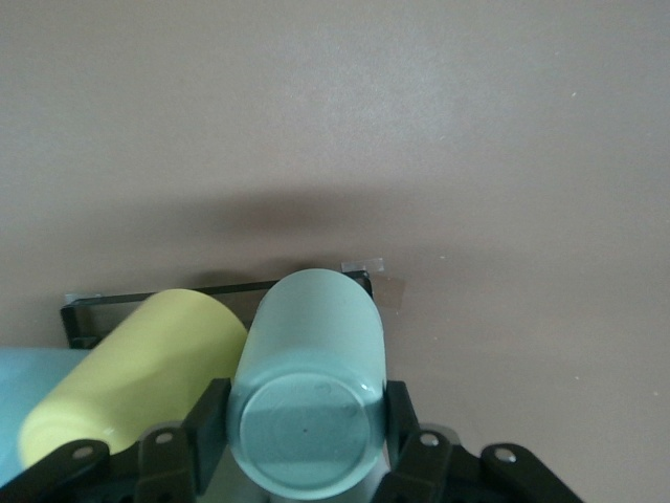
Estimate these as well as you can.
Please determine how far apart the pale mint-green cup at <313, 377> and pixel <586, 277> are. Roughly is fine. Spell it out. Ten inches.
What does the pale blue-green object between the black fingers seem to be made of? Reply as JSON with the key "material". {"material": "plastic"}
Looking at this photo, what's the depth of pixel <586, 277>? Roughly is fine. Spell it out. Twelve inches.
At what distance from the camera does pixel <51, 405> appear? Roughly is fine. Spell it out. Six inches.
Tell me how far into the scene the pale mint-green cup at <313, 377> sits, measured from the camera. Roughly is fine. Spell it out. Five inches.
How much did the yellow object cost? The photo can't show what the yellow object cost, so I can't tell.
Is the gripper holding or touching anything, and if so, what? It seems to have a pale mint-green cup between its black fingers, though the photo doesn't clearly show how firmly it's held.
